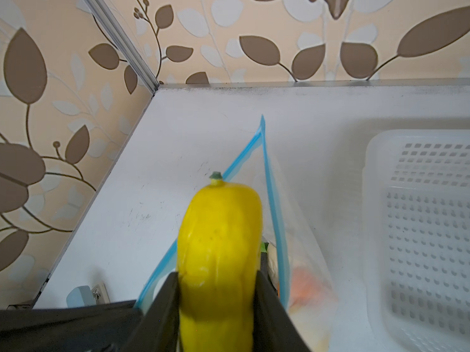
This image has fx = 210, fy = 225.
**Question:** Which side border of the image, left or right, has more space between it and the white perforated basket at column 429, row 224?
**Answer:** Left.

**Question:** If this photo were flipped top-to-bottom, on which side of centre would the white perforated basket at column 429, row 224 be: right or left?
**Answer:** Right.

